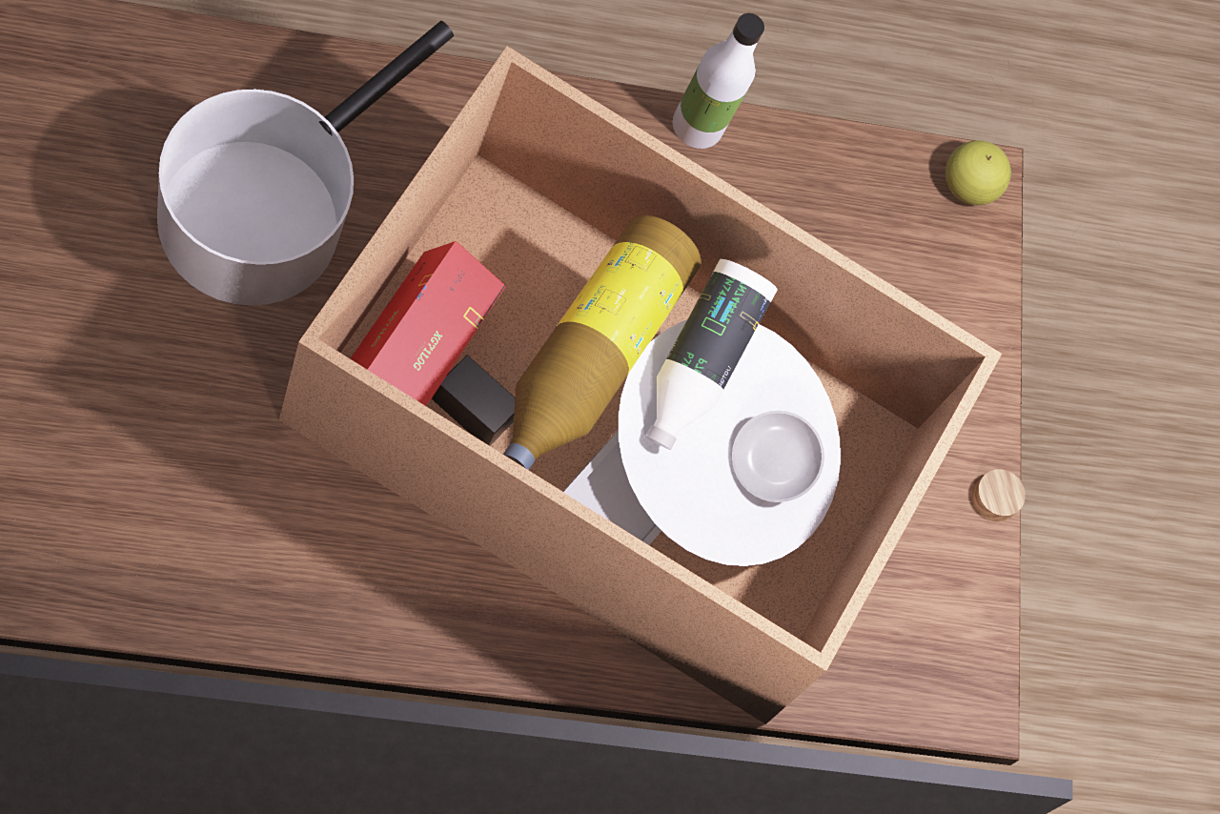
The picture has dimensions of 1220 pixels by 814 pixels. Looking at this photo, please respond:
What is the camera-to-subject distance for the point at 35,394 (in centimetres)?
257.9

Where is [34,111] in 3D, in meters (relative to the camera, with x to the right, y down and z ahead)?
(-0.617, -0.316, 2.689)

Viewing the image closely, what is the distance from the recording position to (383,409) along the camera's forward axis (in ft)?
8.046

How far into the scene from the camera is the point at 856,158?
2882mm

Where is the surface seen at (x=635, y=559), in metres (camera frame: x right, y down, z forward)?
(0.025, 0.149, 2.436)

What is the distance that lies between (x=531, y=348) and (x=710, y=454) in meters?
0.240

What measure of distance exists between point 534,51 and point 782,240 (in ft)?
3.779

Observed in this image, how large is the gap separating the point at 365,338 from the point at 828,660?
60.4cm

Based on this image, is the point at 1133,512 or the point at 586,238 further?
the point at 1133,512

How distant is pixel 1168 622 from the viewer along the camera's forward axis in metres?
3.544

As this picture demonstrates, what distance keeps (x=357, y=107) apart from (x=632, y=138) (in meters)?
0.296

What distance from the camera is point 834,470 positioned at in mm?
2663

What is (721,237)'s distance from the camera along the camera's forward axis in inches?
104.44

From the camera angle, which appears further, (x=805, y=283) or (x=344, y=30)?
(x=344, y=30)

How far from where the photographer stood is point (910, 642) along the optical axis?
2.685 m

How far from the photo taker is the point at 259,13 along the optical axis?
358.2cm

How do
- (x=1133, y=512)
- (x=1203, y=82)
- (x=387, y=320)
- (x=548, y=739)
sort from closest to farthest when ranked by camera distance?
(x=548, y=739) < (x=387, y=320) < (x=1133, y=512) < (x=1203, y=82)
